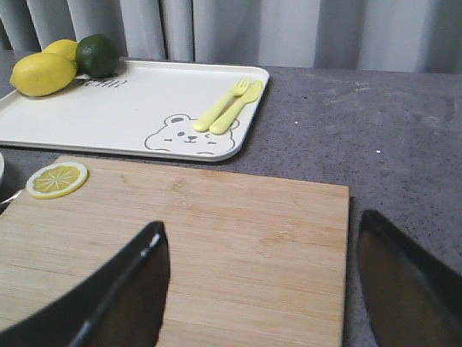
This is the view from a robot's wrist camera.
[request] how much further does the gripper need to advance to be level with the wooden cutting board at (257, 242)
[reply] approximately 8 inches
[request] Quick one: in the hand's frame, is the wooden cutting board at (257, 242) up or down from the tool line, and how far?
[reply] down: 6 inches
